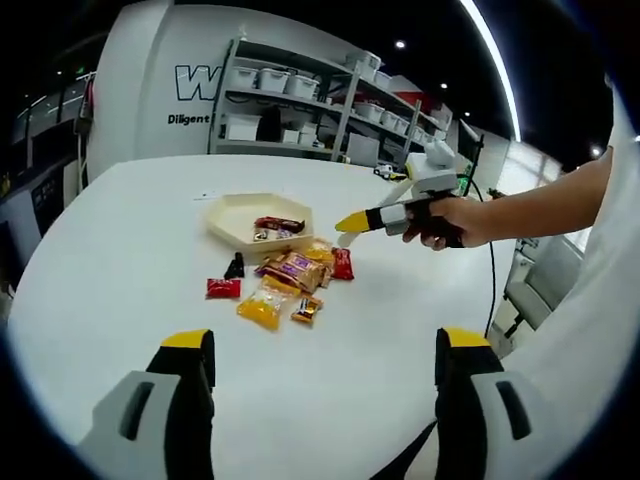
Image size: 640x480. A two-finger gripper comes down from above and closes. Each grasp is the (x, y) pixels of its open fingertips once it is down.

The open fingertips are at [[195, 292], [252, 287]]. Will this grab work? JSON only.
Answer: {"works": true}

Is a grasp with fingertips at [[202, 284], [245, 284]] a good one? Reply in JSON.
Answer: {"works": true}

